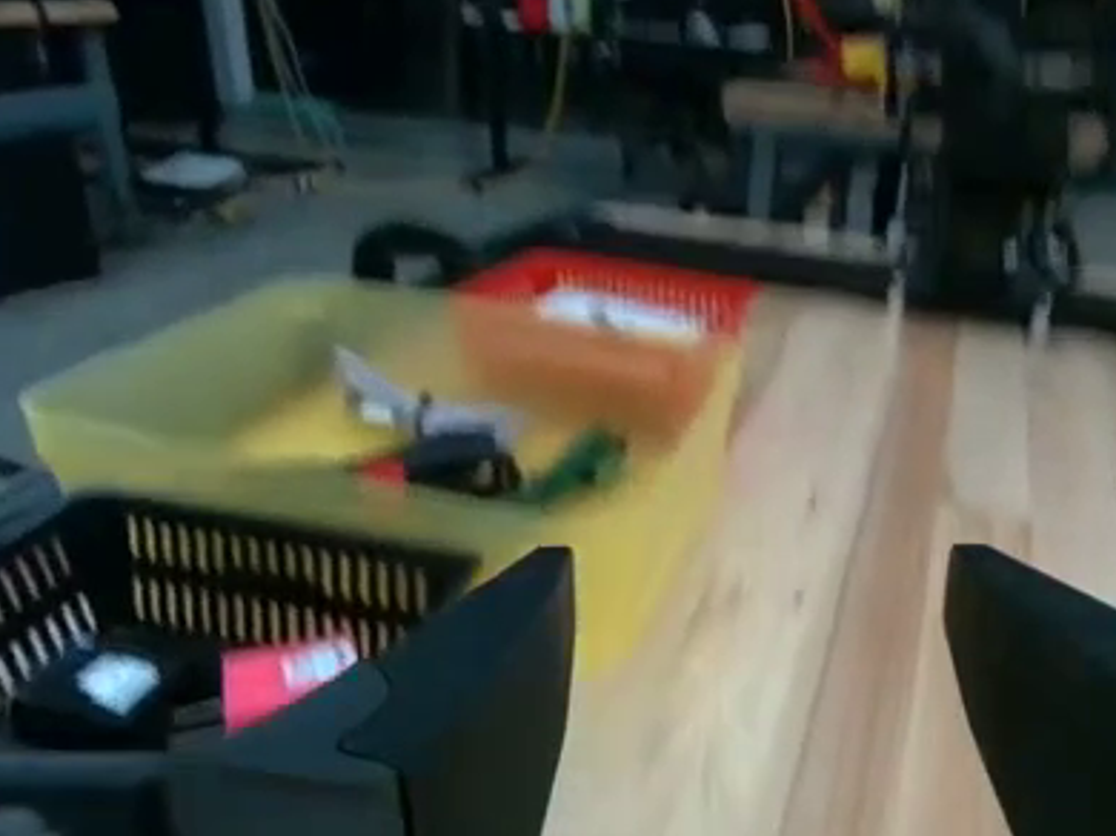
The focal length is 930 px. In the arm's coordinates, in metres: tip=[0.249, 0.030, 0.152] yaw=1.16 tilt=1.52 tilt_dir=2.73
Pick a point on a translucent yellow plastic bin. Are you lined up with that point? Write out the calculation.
Translucent yellow plastic bin: at (204, 419)
Spot straight below the gripper: below the picture
Offset right in the picture ≈ -0.233 m
Offset up in the picture ≈ 0.313 m
Picture right, in the arm's axes = (cos(yaw), sin(yaw)) = (cos(1.16), sin(1.16)) = (0.399, 0.917)
Picture up, in the arm's axes = (-sin(yaw), cos(yaw)) = (-0.917, 0.399)
Move = offset right · picture right + offset up · picture up = -0.233 · (0.399, 0.917) + 0.313 · (-0.917, 0.399) = (-0.380, -0.089) m
Goal = tip + move = (0.249, 0.030) + (-0.380, -0.089) = (-0.131, -0.059) m
Distance to move = √((-0.380)² + (-0.089)²) = 0.390 m
Lined up (within 0.02 m)? 0.390 ≥ 0.02, so no
